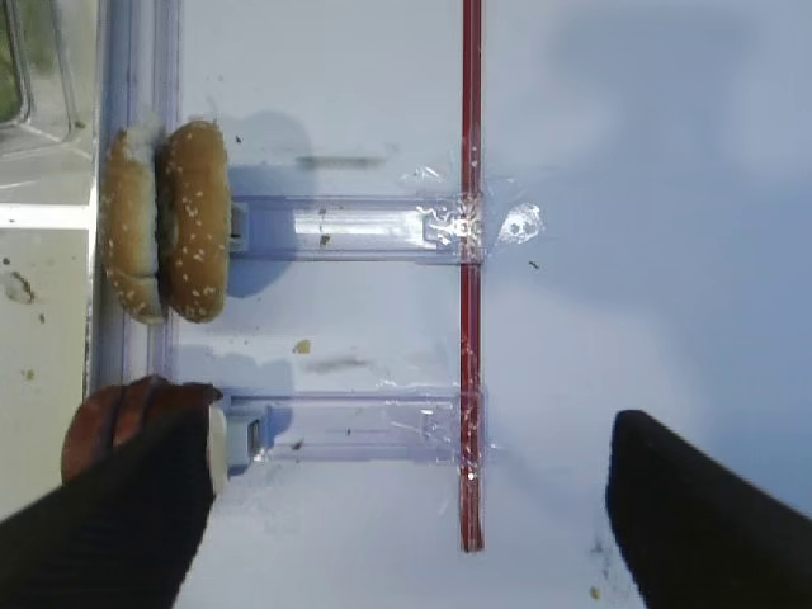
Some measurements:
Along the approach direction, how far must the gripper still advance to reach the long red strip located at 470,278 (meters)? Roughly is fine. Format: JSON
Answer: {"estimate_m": 0.21}
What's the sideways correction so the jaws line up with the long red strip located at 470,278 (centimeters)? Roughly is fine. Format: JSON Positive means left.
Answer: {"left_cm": -3}
